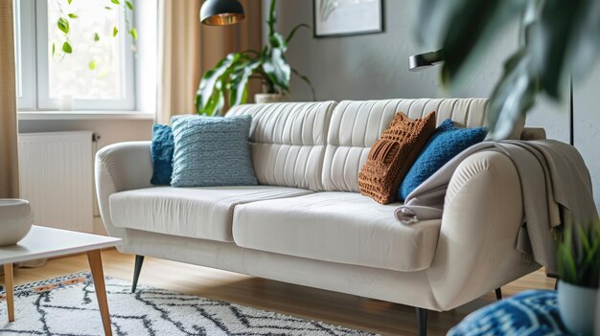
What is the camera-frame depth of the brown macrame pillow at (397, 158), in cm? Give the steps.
Edges: (432, 111), (380, 204)
Actual size parallel to the image plane ≈ 41.7 cm
Size in pixels = √((432 − 380)² + (204 − 111)²) = 107 px
Focal length ≈ 690 px
Distance from the camera = focal length × actual size / size in pixels = 690 × 41.7 / 107 = 268.9 cm
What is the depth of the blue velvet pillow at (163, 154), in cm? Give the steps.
Edges: (162, 124), (162, 185)
Actual size parallel to the image plane ≈ 29.9 cm
Size in pixels = 185 − 124 = 61 px
Distance from the camera = focal length × actual size / size in pixels = 690 × 29.9 / 61 = 338.2 cm
